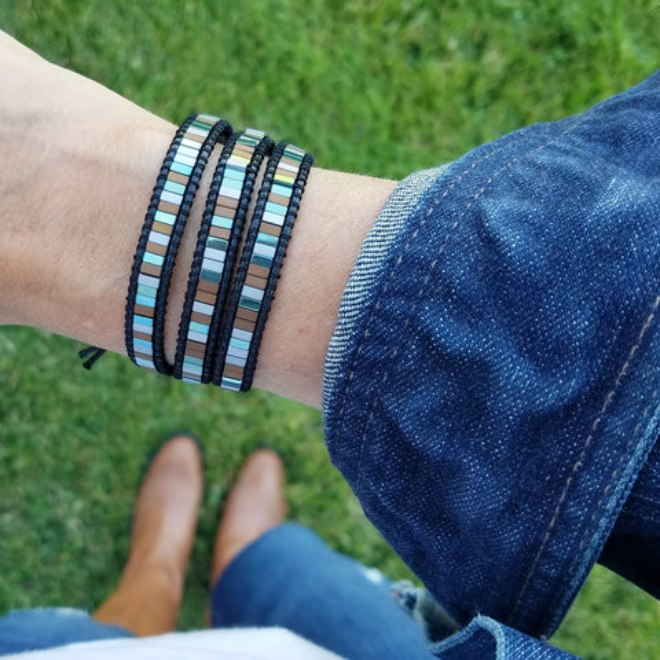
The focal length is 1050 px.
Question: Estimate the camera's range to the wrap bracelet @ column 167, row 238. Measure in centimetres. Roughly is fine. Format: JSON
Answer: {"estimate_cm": 24}

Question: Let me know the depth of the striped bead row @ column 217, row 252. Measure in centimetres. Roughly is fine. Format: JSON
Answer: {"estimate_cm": 23}

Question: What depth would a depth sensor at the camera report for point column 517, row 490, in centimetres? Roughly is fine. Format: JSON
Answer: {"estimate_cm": 22}

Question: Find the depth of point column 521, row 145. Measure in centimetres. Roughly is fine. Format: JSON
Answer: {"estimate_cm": 23}

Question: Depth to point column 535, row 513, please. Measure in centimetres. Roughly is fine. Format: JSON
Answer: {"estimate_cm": 22}

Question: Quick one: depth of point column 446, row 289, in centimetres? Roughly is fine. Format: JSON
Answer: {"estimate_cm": 22}

